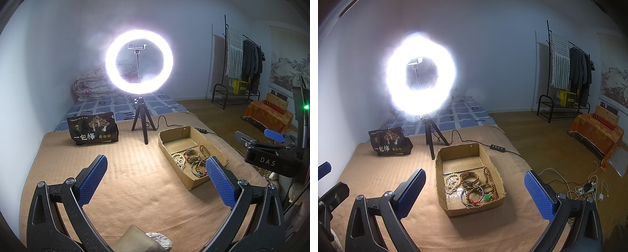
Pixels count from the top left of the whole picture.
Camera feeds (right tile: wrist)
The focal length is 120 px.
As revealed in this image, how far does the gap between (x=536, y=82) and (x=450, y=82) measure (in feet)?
6.521

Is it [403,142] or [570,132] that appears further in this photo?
[570,132]

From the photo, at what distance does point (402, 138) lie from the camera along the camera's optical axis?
1.558 ft

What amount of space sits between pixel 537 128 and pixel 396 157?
1556 mm

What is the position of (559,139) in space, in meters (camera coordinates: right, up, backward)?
(1.030, -0.058, -1.173)

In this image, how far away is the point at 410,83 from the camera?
1.278 ft

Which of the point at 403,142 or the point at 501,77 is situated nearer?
the point at 403,142

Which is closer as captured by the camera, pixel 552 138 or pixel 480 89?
pixel 552 138

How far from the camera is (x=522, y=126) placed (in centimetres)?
151.5

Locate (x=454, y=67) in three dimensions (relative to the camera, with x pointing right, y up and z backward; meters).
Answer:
(-0.274, 0.945, -1.470)

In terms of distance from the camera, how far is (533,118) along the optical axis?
1.732 meters

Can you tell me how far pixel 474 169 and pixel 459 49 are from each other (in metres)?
1.627

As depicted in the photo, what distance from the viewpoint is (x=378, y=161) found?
1.466 ft

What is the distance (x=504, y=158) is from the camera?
0.481 metres

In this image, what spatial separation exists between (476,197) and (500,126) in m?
1.280

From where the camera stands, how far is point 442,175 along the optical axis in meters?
0.390

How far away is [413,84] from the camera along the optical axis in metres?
0.395

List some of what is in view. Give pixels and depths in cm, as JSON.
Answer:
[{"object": "blanket", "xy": [376, 174], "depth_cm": 37.8}, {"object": "cardboard box", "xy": [488, 166], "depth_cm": 39.9}]
